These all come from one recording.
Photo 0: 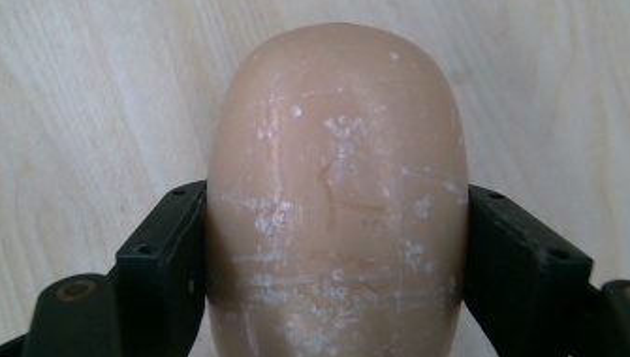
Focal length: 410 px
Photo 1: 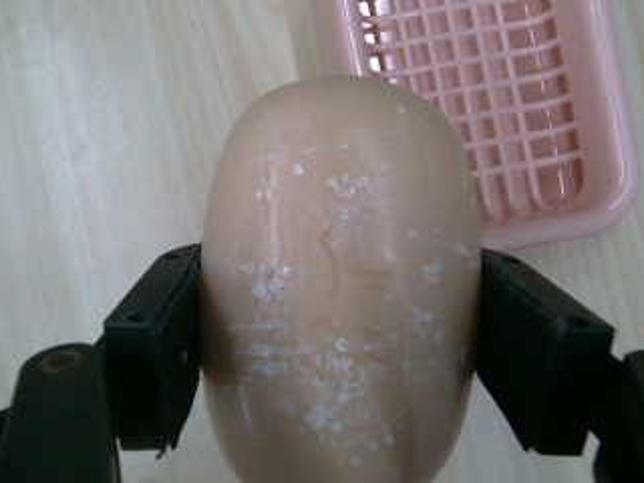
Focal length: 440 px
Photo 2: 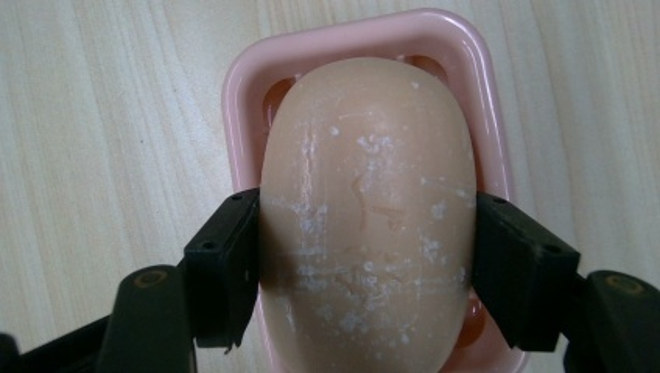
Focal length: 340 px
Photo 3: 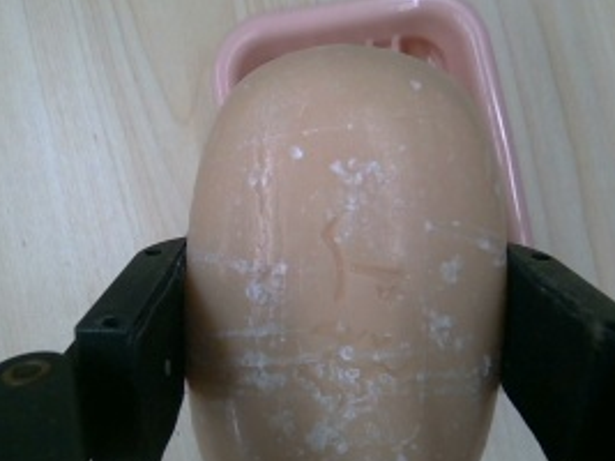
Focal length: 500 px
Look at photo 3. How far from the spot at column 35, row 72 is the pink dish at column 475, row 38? 15.1 cm.
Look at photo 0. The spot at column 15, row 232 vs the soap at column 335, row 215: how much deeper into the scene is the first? 5.8 cm.
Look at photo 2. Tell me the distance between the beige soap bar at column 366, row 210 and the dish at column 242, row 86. 6.2 cm.
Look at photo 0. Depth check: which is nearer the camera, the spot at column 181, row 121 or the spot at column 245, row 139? The spot at column 245, row 139.
